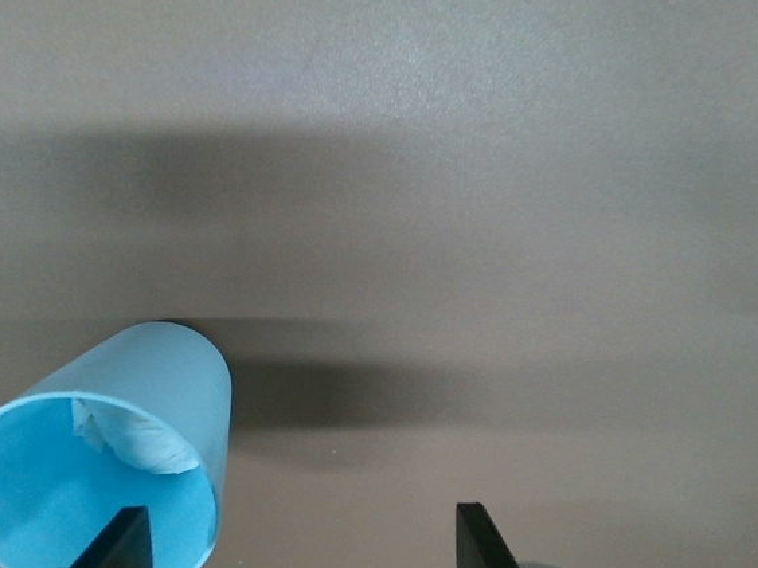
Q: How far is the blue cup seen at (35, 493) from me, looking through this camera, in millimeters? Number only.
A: 178
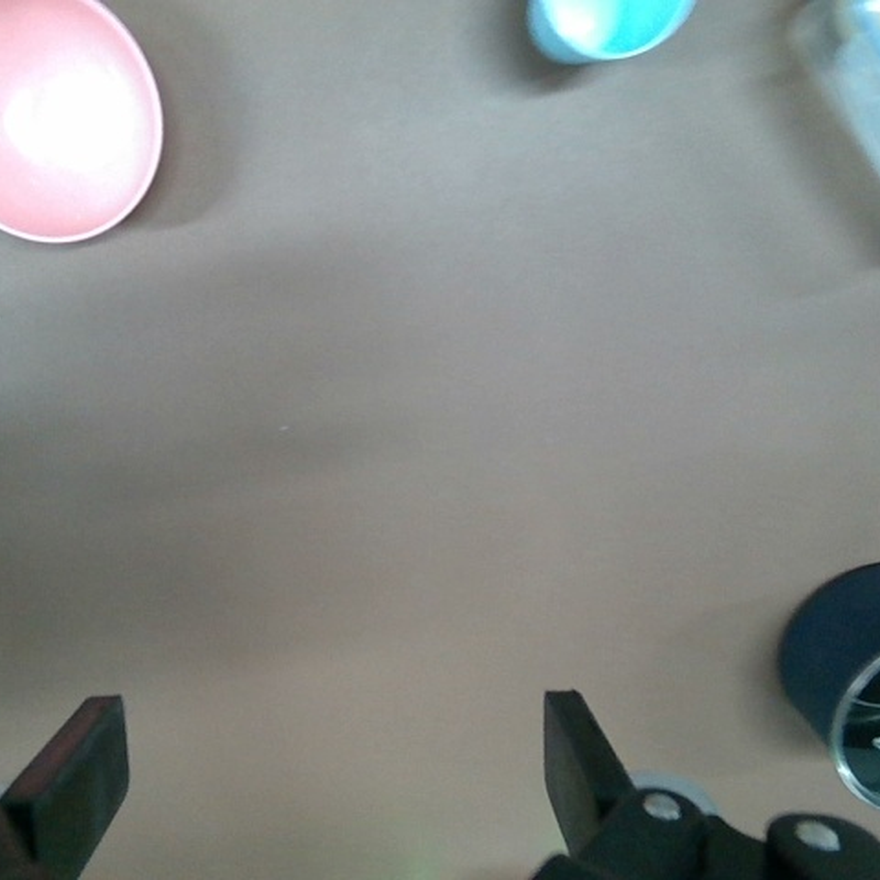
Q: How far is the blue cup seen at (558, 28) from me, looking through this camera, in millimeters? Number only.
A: 373
